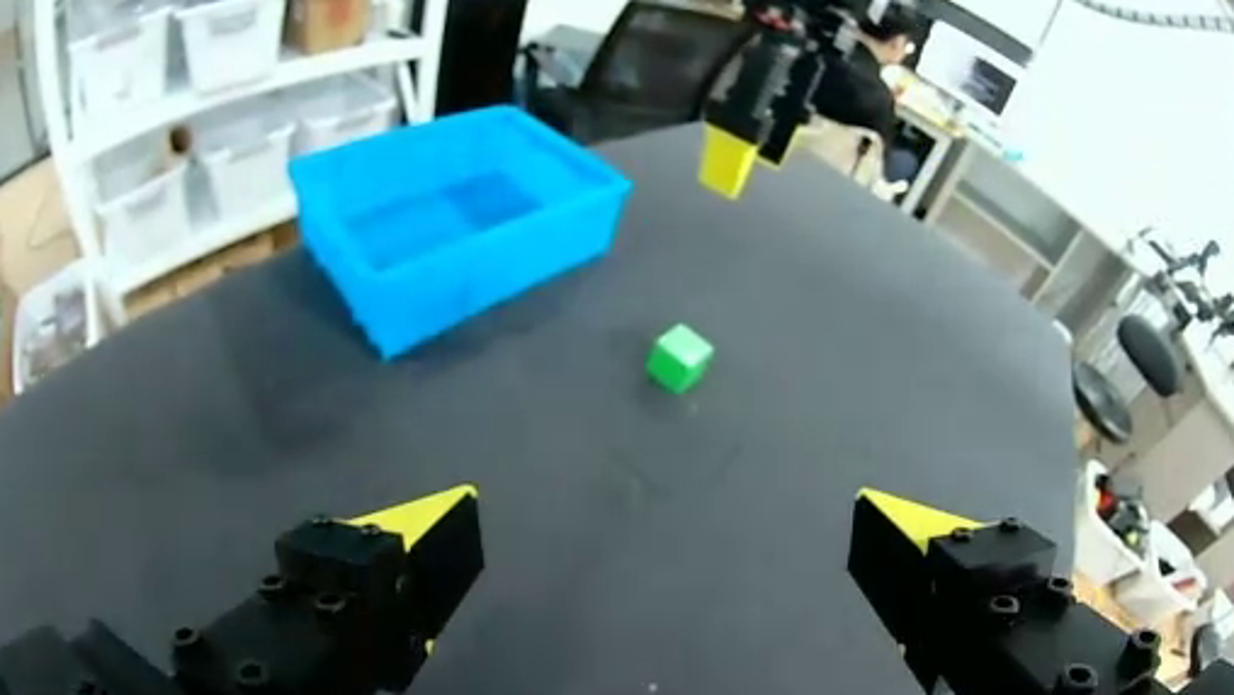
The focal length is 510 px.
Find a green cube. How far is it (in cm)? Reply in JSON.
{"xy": [678, 358], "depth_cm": 33.6}
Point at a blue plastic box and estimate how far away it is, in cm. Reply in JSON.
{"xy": [431, 222], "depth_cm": 39.9}
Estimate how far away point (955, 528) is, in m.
0.083
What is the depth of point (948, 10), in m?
2.373
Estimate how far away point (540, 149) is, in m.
0.438
